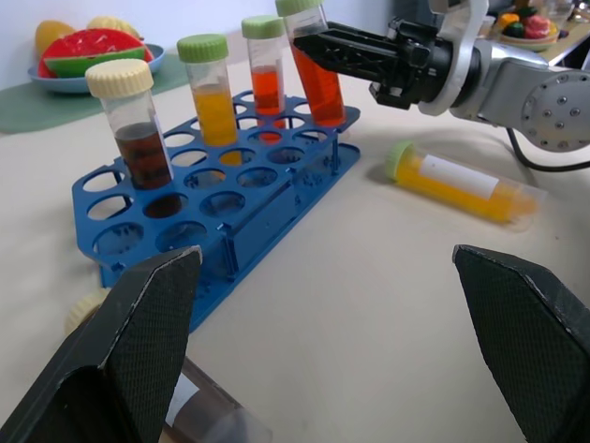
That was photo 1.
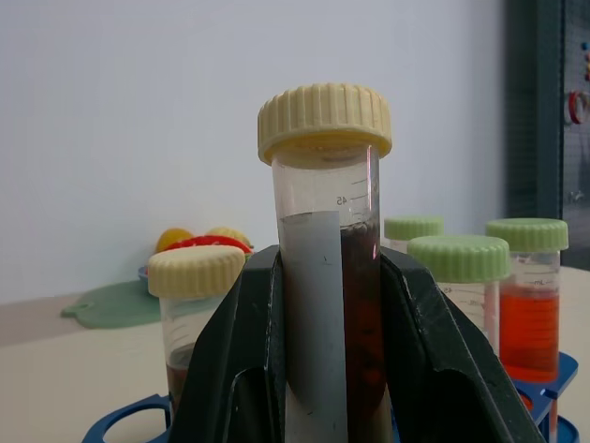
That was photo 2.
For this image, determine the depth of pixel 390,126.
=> From where the picture was taken, pixel 390,126 is about 8cm away.
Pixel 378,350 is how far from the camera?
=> Relative to the camera, pixel 378,350 sits at a depth of 8cm.
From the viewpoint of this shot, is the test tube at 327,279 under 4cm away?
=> no
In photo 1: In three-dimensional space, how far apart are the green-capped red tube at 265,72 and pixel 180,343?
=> The distance of the green-capped red tube at 265,72 from pixel 180,343 is about 28cm.
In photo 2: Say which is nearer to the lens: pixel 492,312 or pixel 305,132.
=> Looking at pixel 492,312 and pixel 305,132, what sits nearer the lens is pixel 305,132.
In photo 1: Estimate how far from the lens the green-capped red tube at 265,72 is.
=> The green-capped red tube at 265,72 is at a depth of 32cm.
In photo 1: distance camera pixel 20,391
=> Looking through the camera, pixel 20,391 is about 18cm away.
